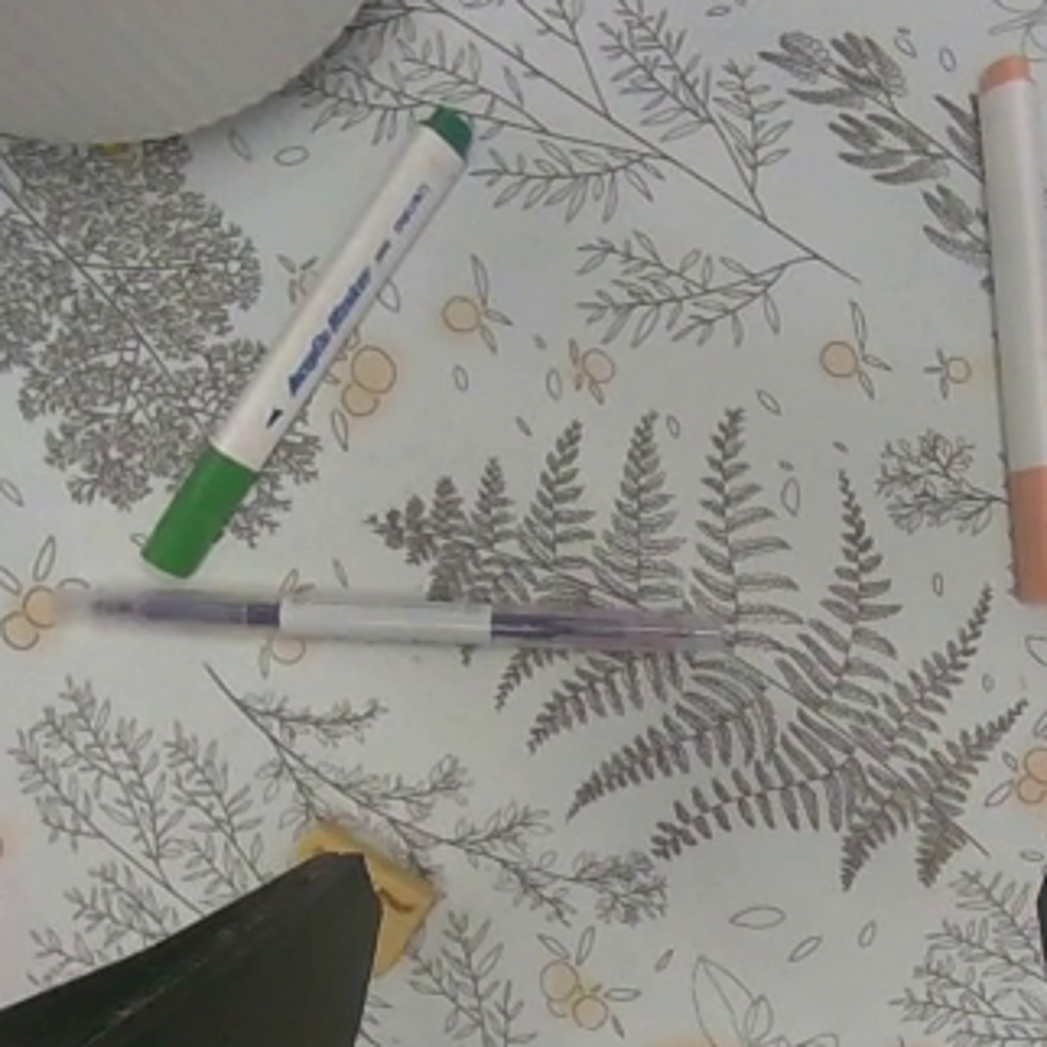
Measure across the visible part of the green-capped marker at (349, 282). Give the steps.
Real size ≈ 12.4 cm
Edge pixels: (160, 569), (462, 114)
Size in pixels = √((462 - 160)² + (569 - 114)²) = 546 px
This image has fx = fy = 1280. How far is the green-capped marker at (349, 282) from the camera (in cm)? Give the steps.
Depth = focal length × real size / size in pixels = 1280 × 12.4 / 546 = 29.1 cm
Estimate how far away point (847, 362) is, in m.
0.296
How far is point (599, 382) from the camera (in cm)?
29.6
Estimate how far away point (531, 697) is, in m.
0.300
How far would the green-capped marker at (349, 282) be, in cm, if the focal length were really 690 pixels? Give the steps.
Depth = focal length × real size / size in pixels = 690 × 12.4 / 546 = 15.7 cm
